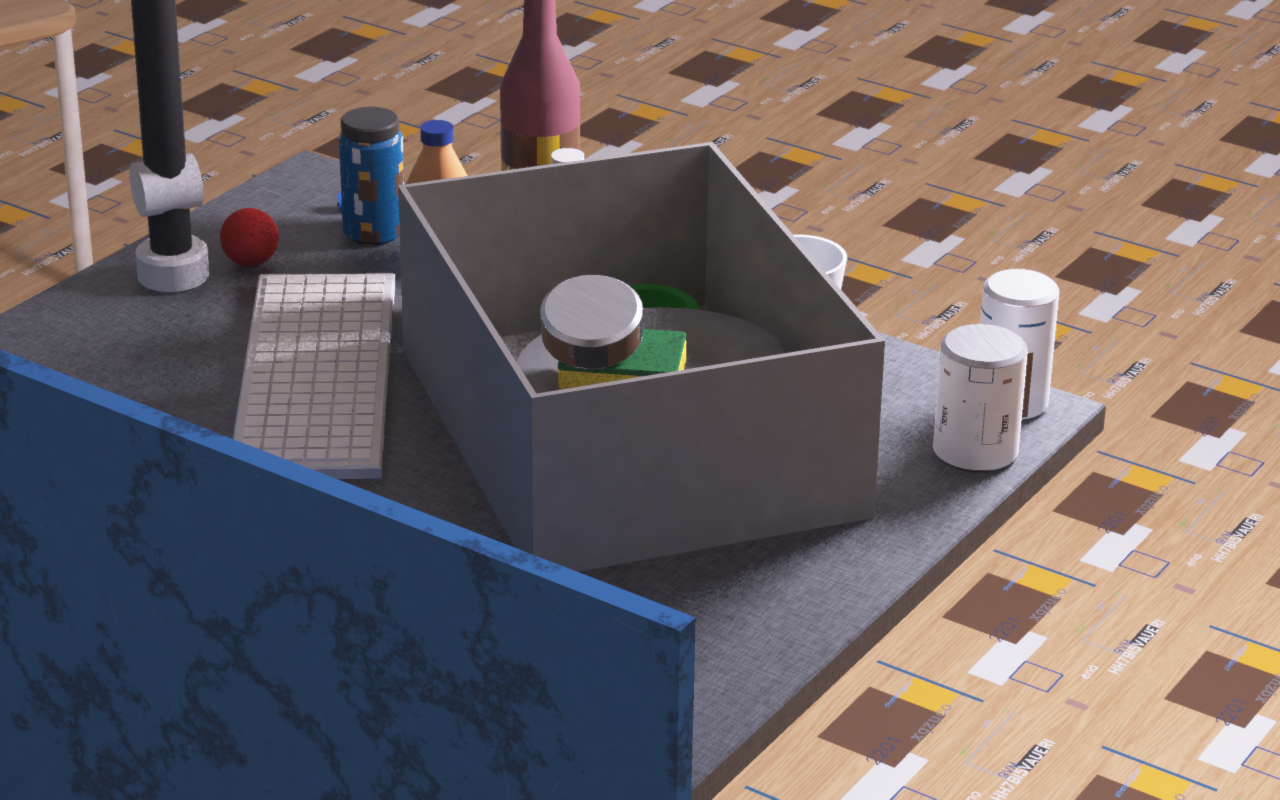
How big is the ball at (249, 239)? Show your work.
Real size ≈ 5.6 cm
Edges: (249, 208), (249, 266)
Size in pixels = 266 − 208 = 58 px
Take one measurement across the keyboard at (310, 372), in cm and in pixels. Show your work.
Real size ≈ 13.2 cm
Edges: (244, 368), (387, 378)
Size in pixels = √((387 − 244)² + (378 − 368)²) = 143 px
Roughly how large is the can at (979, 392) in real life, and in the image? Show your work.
Real size ≈ 12.6 cm
Edges: (974, 471), (985, 324)
Size in pixels = √((985 − 974)² + (471 − 324)²) = 147 px
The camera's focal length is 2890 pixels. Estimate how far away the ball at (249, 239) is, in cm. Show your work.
Distance from the camera = focal length × real size / size in pixels = 2890 × 5.6 / 58 = 279.0 cm
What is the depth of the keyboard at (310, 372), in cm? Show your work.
Distance from the camera = focal length × real size / size in pixels = 2890 × 13.2 / 143 = 266.8 cm
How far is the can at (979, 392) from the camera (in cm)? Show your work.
Distance from the camera = focal length × real size / size in pixels = 2890 × 12.6 / 147 = 247.7 cm
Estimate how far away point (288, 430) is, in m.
2.51
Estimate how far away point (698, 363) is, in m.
2.49
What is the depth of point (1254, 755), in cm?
346.0
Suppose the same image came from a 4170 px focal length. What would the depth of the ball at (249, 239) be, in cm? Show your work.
Distance from the camera = focal length × real size / size in pixels = 4170 × 5.6 / 58 = 402.6 cm
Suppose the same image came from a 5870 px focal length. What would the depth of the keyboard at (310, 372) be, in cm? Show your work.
Distance from the camera = focal length × real size / size in pixels = 5870 × 13.2 / 143 = 541.8 cm
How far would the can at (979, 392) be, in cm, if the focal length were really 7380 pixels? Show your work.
Distance from the camera = focal length × real size / size in pixels = 7380 × 12.6 / 147 = 632.6 cm
